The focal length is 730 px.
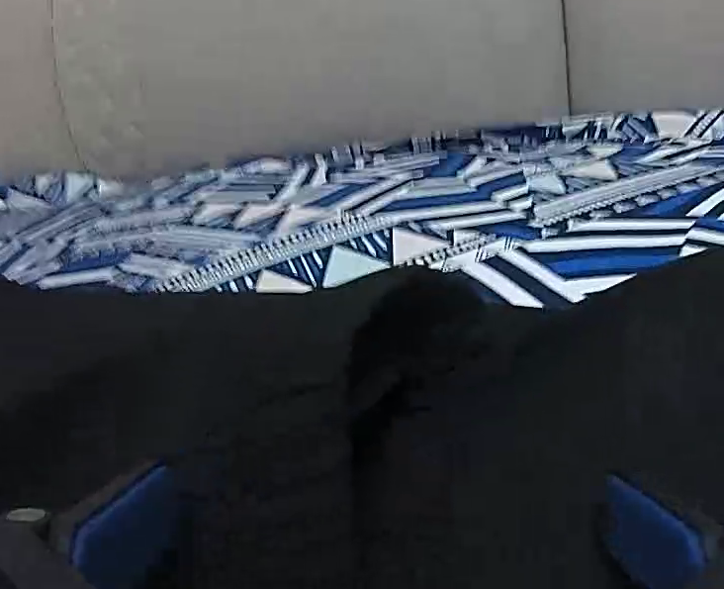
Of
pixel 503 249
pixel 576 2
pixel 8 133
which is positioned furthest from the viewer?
pixel 8 133

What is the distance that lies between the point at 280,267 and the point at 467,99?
0.217 meters

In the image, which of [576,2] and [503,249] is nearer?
[503,249]

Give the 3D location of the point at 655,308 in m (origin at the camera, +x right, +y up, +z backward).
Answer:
(0.075, -0.004, -0.178)

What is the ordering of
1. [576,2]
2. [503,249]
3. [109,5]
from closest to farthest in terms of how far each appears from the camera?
[503,249]
[576,2]
[109,5]

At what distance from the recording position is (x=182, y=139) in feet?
1.631

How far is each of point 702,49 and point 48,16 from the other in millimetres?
458

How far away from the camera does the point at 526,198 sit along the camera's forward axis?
12.23 inches

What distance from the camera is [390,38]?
444 millimetres

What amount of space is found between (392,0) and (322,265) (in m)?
0.229

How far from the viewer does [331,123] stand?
1.546ft

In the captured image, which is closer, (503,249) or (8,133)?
(503,249)

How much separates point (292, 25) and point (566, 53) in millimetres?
176

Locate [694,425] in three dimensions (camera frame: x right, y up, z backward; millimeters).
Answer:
(71, -28, -146)

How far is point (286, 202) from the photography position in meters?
0.366

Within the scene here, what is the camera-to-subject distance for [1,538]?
82 millimetres

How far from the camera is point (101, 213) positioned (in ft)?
1.408

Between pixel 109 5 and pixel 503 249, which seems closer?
pixel 503 249

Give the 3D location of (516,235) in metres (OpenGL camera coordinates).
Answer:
(0.060, 0.023, -0.282)

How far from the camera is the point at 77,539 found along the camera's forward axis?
0.306 feet

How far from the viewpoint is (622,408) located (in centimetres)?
15.3

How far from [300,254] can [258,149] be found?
211 mm

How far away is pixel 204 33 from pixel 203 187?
0.377 feet
